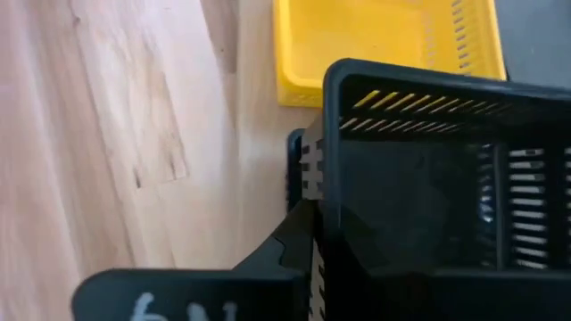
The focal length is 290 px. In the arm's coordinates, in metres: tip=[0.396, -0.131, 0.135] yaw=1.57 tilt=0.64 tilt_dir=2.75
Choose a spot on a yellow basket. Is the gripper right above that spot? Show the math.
Yellow basket: at (437, 35)
Spot straight below the gripper: (265, 218)
Gap right in the image ≈ 0.135 m
Gap up in the image ≈ 0.149 m
Image right, in the arm's axes = (cos(yaw), sin(yaw)) = (cos(1.57), sin(1.57)) = (0.001, 1.000)
Image up, in the arm's axes = (-sin(yaw), cos(yaw)) = (-1.000, 0.001)
Move = gap right · image right + gap up · image up = 0.135 · (0.001, 1.000) + 0.149 · (-1.000, 0.001) = (-0.149, 0.135) m
Goal = tip + move = (0.396, -0.131) + (-0.149, 0.135) = (0.247, 0.004) m
Distance to move = √((-0.149)² + 0.135²) = 0.201 m
Lined up (within 0.02 m)? 0.201 ≥ 0.02, so no
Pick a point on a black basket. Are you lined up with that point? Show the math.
Black basket: at (437, 154)
Spot straight below the gripper: (265, 218)
Gap right in the image ≈ 0.098 m
Gap up in the image ≈ 0.039 m
Image right, in the arm's axes = (cos(yaw), sin(yaw)) = (cos(1.57), sin(1.57)) = (0.001, 1.000)
Image up, in the arm's axes = (-sin(yaw), cos(yaw)) = (-1.000, 0.001)
Move = gap right · image right + gap up · image up = 0.098 · (0.001, 1.000) + 0.039 · (-1.000, 0.001) = (-0.039, 0.098) m
Goal = tip + move = (0.396, -0.131) + (-0.039, 0.098) = (0.357, -0.033) m
Distance to move = √((-0.039)² + 0.098²) = 0.105 m
Lined up (within 0.02 m)? 0.105 ≥ 0.02, so no
